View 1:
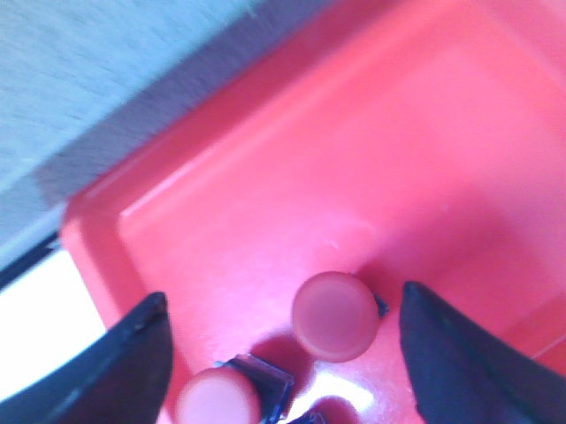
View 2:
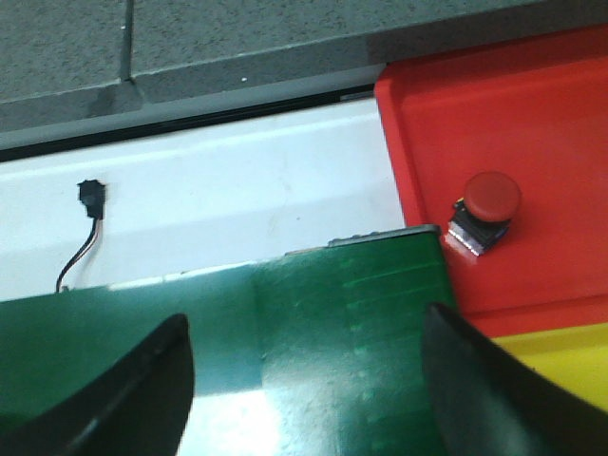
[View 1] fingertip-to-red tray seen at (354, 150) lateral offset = right by 4.2 cm
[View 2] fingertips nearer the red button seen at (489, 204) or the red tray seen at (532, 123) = the red button
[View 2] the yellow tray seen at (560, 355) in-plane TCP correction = right by 18.5 cm; down by 14.5 cm
